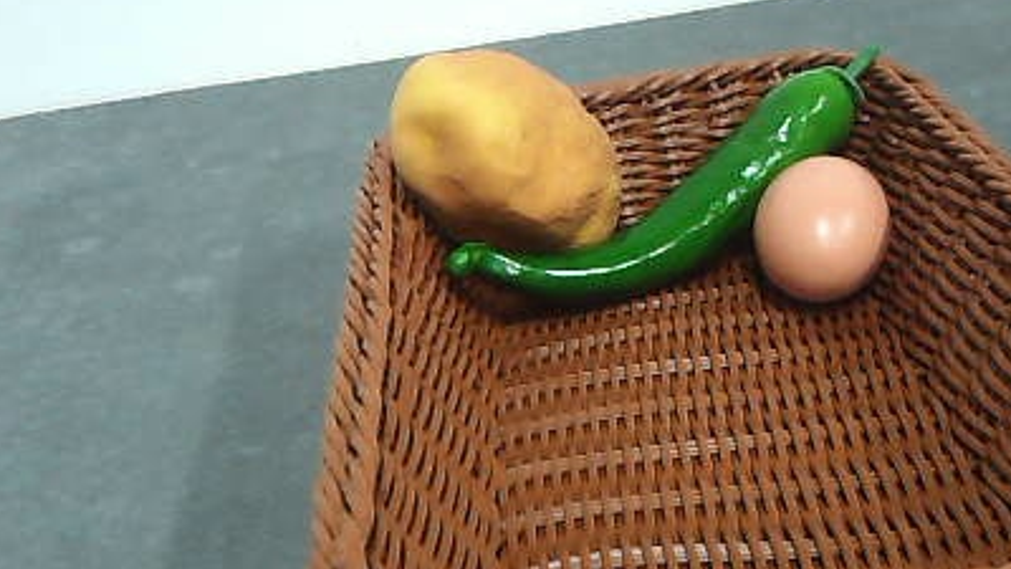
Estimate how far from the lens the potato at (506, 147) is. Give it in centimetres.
35.7 cm.
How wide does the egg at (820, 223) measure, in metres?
It's about 0.043 m across.
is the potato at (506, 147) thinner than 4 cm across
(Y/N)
N.
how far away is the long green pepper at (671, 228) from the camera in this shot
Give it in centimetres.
It's 39.2 cm away.
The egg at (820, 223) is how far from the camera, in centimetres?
36.1 cm, roughly.
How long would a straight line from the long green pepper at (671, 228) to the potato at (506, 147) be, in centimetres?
I get 6.9 cm.
